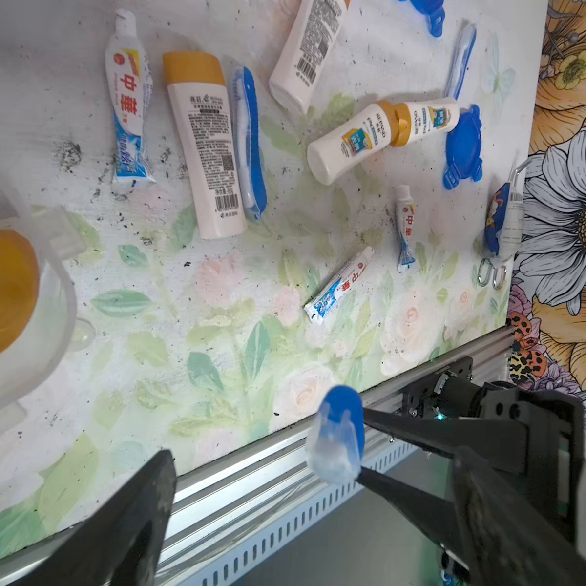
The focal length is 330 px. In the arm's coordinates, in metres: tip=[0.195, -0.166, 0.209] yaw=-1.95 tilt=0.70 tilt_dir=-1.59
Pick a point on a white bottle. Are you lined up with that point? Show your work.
White bottle: pixel (204, 147)
Where the gripper would land, going straight down: (154, 303)
Error right in the image ≈ 0.038 m
Error up in the image ≈ 0.104 m
Image right, in the arm's axes = (cos(yaw), sin(yaw)) = (cos(-1.95), sin(-1.95)) = (-0.370, -0.929)
Image up, in the arm's axes = (-sin(yaw), cos(yaw)) = (0.929, -0.370)
Move = error right · image right + error up · image up = 0.038 · (-0.370, -0.929) + 0.104 · (0.929, -0.370) = (0.083, -0.074) m
Target = tip + move = (0.195, -0.166) + (0.083, -0.074) = (0.278, -0.240) m
Distance to move = √(0.083² + (-0.074)²) = 0.111 m
Lined up (within 0.02 m)? 0.111 ≥ 0.02, so no
